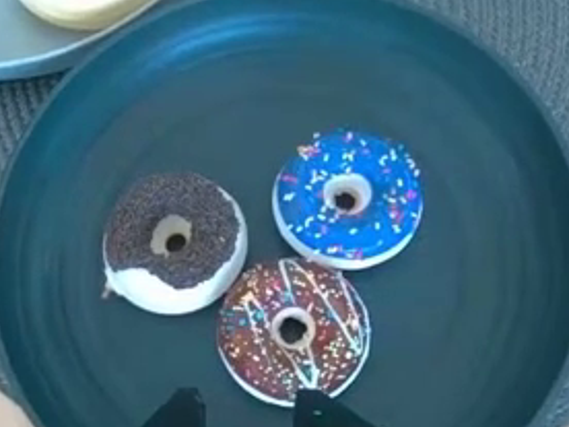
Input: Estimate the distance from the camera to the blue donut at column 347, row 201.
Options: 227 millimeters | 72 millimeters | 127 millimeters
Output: 227 millimeters
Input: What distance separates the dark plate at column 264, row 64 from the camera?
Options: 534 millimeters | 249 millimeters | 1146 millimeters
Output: 249 millimeters
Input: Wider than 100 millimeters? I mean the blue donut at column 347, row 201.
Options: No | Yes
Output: No
